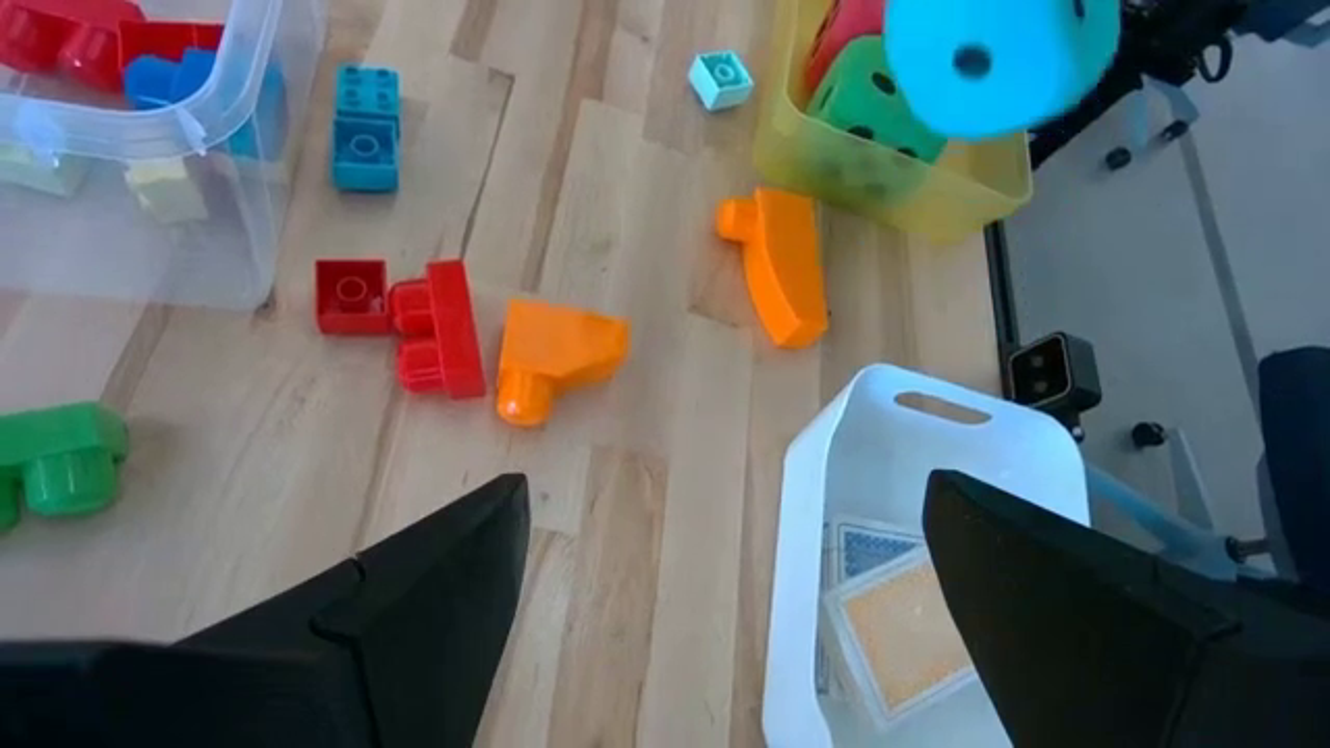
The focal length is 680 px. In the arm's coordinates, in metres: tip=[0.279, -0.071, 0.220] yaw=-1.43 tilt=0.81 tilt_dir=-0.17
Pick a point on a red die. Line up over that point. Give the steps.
Red die: at (834, 38)
Spot straight below the gripper: (538, 613)
Error right in the picture ≈ 0.155 m
Error up in the picture ≈ 0.358 m
Picture right, in the arm's axes = (cos(yaw), sin(yaw)) = (cos(-1.43), sin(-1.43)) = (0.140, -0.990)
Picture up, in the arm's axes = (-sin(yaw), cos(yaw)) = (0.990, 0.140)
Move = error right * picture right + error up * picture up = 0.155 * (0.140, -0.990) + 0.358 * (0.990, 0.140) = (0.376, -0.103) m
Target = tip + move = (0.279, -0.071) + (0.376, -0.103) = (0.655, -0.174) m
Length of the move = sqrt(0.376^2 + (-0.103)^2) = 0.390 m
Lined up already (within 0.02 m)? 0.390 >= 0.02, so no
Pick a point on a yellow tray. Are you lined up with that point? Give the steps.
Yellow tray: at (944, 198)
Spot straight below the gripper: (538, 613)
Error right in the picture ≈ 0.233 m
Error up in the picture ≈ 0.258 m
Picture right, in the arm's axes = (cos(yaw), sin(yaw)) = (cos(-1.43), sin(-1.43)) = (0.140, -0.990)
Picture up, in the arm's axes = (-sin(yaw), cos(yaw)) = (0.990, 0.140)
Move = error right * picture right + error up * picture up = 0.233 * (0.140, -0.990) + 0.258 * (0.990, 0.140) = (0.288, -0.195) m
Target = tip + move = (0.279, -0.071) + (0.288, -0.195) = (0.567, -0.266) m
Length of the move = sqrt(0.288^2 + (-0.195)^2) = 0.348 m
Lined up (within 0.02 m)? 0.348 >= 0.02, so no
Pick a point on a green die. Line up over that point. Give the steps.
Green die: at (861, 104)
Spot straight below the gripper: (538, 613)
Error right in the picture ≈ 0.166 m
Error up in the picture ≈ 0.299 m
Picture right, in the arm's axes = (cos(yaw), sin(yaw)) = (cos(-1.43), sin(-1.43)) = (0.140, -0.990)
Picture up, in the arm's axes = (-sin(yaw), cos(yaw)) = (0.990, 0.140)
Move = error right * picture right + error up * picture up = 0.166 * (0.140, -0.990) + 0.299 * (0.990, 0.140) = (0.319, -0.122) m
Target = tip + move = (0.279, -0.071) + (0.319, -0.122) = (0.598, -0.193) m
Length of the move = sqrt(0.319^2 + (-0.122)^2) = 0.342 m
Lined up already (within 0.02 m)? 0.342 >= 0.02, so no
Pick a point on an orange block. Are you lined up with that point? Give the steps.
Orange block: at (769, 221)
Spot straight below the gripper: (538, 613)
Error right in the picture ≈ 0.117 m
Error up in the picture ≈ 0.228 m
Picture right, in the arm's axes = (cos(yaw), sin(yaw)) = (cos(-1.43), sin(-1.43)) = (0.140, -0.990)
Picture up, in the arm's axes = (-sin(yaw), cos(yaw)) = (0.990, 0.140)
Move = error right * picture right + error up * picture up = 0.117 * (0.140, -0.990) + 0.228 * (0.990, 0.140) = (0.242, -0.084) m
Target = tip + move = (0.279, -0.071) + (0.242, -0.084) = (0.521, -0.155) m
Length of the move = sqrt(0.242^2 + (-0.084)^2) = 0.256 m
Lined up (within 0.02 m)? 0.256 >= 0.02, so no
